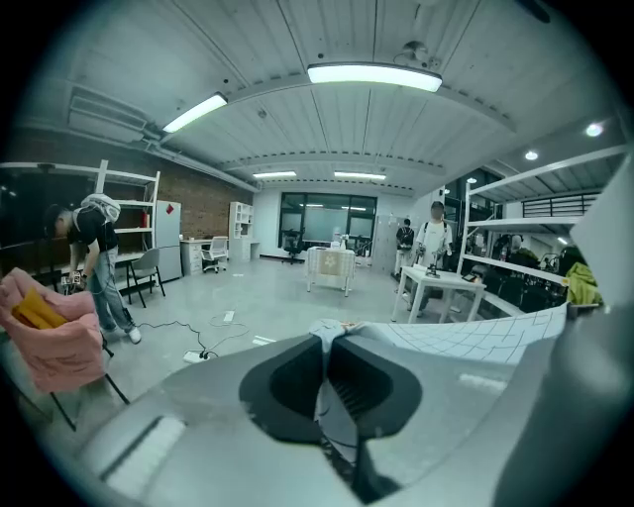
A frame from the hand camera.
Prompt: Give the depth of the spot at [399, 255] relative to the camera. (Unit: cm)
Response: Roughly 324.8 cm from the viewpoint.

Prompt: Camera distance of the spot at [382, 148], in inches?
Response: Roughly 82.3 in.

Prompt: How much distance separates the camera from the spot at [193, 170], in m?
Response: Depth: 2.331 m.

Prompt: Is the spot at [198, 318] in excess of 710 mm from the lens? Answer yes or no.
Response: yes

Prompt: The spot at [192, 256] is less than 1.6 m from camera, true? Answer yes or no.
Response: no

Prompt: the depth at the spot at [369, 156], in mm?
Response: Somewhere near 2383 mm.

